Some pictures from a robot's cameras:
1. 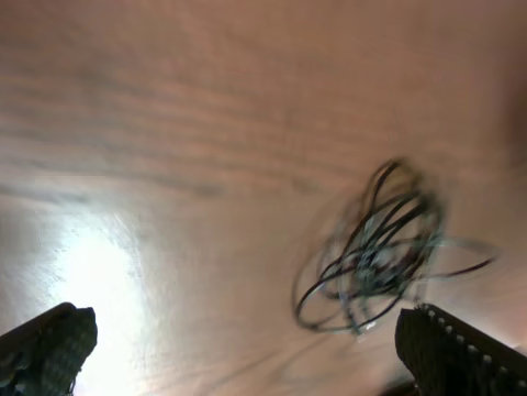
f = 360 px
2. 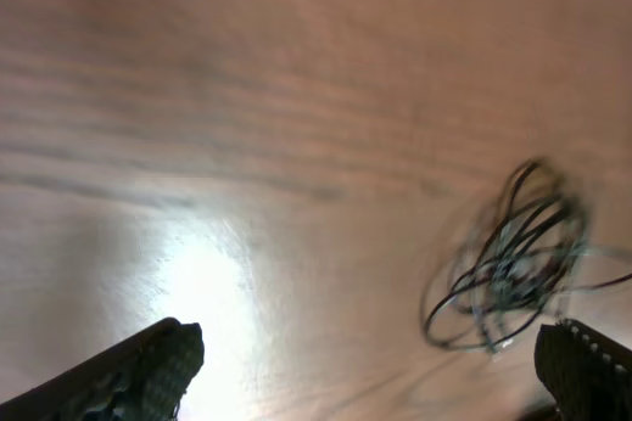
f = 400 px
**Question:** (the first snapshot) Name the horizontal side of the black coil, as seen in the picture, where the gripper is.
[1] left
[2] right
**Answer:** [1] left

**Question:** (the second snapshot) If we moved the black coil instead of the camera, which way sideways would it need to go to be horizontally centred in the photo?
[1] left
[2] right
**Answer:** [1] left

